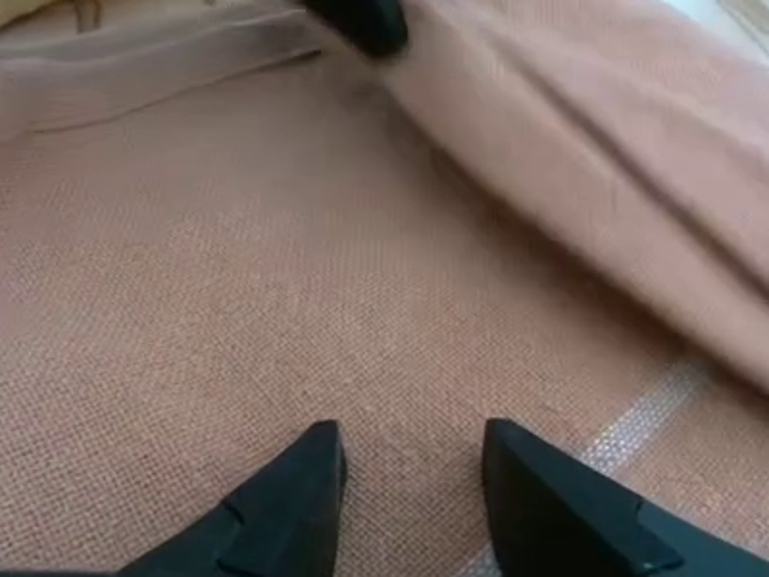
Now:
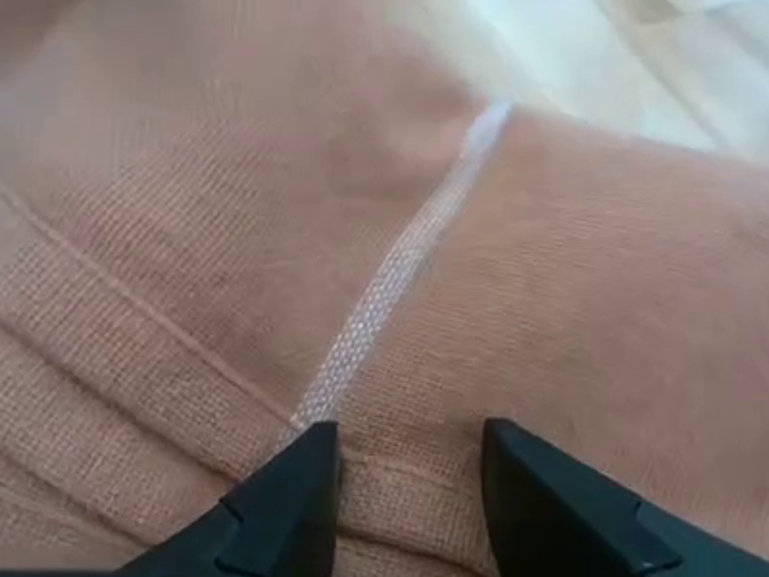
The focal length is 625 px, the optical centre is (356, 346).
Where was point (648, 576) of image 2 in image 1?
on the gripper
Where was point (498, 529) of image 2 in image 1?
on the gripper
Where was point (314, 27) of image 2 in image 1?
out of view
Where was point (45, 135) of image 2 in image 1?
out of view
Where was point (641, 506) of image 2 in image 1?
on the gripper
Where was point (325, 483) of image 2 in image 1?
on the gripper
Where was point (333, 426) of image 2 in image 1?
on the gripper
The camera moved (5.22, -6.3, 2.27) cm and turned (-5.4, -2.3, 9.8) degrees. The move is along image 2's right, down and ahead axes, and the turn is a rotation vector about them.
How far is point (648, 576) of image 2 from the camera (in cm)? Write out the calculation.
Same point in image 1: it moves with the camera, so can't triangulate
Estimated depth: about 5.8 cm
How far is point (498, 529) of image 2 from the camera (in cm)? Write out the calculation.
Same point in image 1: it moves with the camera, so can't triangulate
Estimated depth: about 9.7 cm
